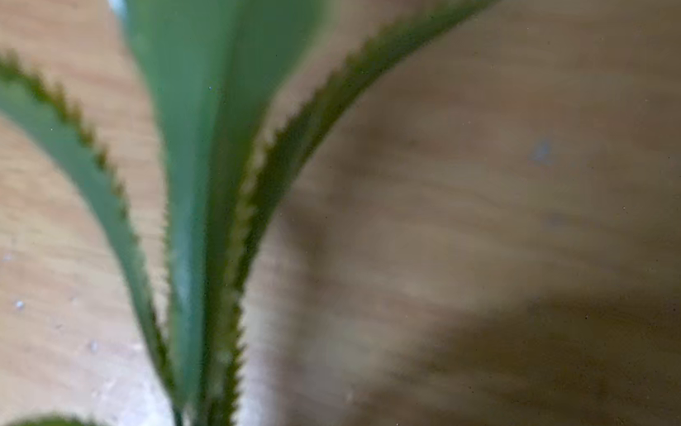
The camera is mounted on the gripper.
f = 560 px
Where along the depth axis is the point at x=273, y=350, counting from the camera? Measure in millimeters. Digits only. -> 85
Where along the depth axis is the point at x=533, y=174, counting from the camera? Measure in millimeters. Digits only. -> 77
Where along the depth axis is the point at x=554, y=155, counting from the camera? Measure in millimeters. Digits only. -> 76
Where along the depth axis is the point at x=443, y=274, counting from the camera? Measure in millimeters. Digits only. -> 80
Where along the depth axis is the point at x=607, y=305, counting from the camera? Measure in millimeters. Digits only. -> 77
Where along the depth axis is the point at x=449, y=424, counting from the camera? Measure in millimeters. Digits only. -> 82
